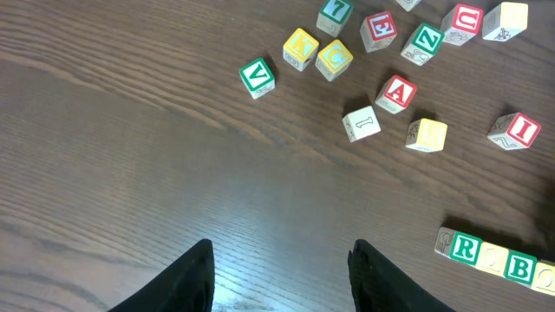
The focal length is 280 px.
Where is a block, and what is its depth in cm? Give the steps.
Location: (515, 130)
Endpoints: (503, 148), (525, 116)
Size in pixels = √((525 - 503)² + (148 - 116)²) = 39 px
Real size ≈ 4.2 cm
Depth = focal length × real size / size in pixels = 280 × 4.2 / 39 = 30.2 cm
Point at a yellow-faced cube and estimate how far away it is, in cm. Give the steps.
Location: (427, 134)
Endpoints: (423, 150), (430, 119)
Size in pixels = √((430 - 423)² + (150 - 119)²) = 32 px
Real size ≈ 3.5 cm
Depth = focal length × real size / size in pixels = 280 × 3.5 / 32 = 30.6 cm
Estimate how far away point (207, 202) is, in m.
0.334
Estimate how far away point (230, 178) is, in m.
0.336
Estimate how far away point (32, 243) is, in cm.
33.3
